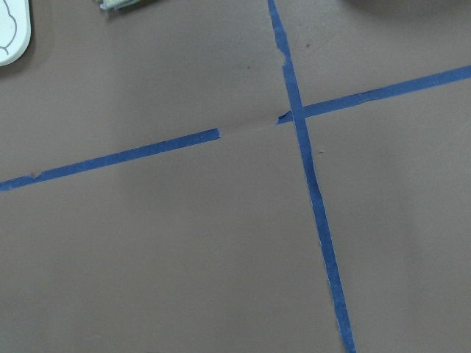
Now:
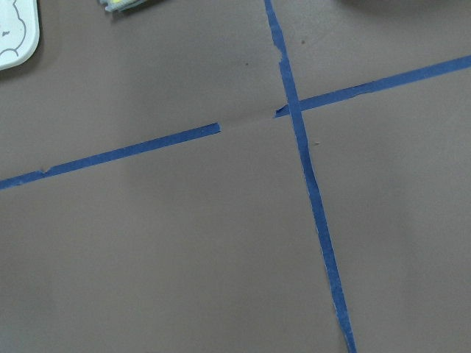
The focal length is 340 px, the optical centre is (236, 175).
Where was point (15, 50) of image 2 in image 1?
[5, 48]
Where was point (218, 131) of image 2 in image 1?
[218, 137]
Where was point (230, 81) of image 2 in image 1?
[231, 85]
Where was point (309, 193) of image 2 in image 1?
[312, 204]
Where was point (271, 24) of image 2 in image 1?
[274, 26]
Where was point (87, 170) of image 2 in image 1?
[79, 175]
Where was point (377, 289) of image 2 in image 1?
[382, 305]
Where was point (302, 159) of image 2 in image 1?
[305, 168]
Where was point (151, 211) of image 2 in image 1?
[146, 220]
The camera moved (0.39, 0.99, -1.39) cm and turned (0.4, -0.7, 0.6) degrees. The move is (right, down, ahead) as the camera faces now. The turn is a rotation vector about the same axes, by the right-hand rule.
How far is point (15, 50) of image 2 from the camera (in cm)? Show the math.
In image 1: (5, 48)
Lens distortion: small
Corrected for the turn = (5, 48) rotated by (-0.4, 0.7, -0.6) degrees = (10, 54)
Disparity in x = 10 − 15 = -5 px, too small to triangulate
Depth ≈ 37.0 cm
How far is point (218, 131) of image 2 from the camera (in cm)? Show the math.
In image 1: (218, 137)
Lens distortion: small
Corrected for the turn = (218, 137) rotated by (-0.4, 0.7, -0.6) degrees = (222, 140)
Disparity in y = 140 − 131 = 9 px, too small to triangulate
Depth ≈ 32.4 cm
